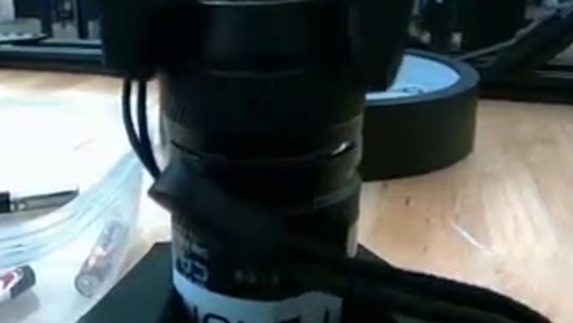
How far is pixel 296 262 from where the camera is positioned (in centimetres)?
7.2

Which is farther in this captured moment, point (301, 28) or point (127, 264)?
point (127, 264)

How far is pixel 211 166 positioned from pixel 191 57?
0.045 feet

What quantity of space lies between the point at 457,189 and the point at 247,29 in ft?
0.799

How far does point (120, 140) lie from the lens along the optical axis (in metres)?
0.347

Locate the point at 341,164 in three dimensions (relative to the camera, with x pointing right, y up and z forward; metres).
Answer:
(0.007, 0.000, 0.078)

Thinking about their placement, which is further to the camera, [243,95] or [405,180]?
[405,180]

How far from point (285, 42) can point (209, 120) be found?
1.3cm

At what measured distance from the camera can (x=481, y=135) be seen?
372mm

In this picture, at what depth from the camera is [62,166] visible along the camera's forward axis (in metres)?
0.306

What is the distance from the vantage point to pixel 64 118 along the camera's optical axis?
0.392 meters

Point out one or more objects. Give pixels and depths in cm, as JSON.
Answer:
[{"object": "flashlight", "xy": [262, 178], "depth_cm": 7.3}]

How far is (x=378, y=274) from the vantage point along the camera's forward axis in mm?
73

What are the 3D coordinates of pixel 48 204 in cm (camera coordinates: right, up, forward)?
(-10.8, -1.9, 25.5)

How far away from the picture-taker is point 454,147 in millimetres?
323

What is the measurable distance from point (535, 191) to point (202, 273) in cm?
25.1

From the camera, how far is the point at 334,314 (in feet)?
0.277

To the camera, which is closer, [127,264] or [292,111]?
[292,111]
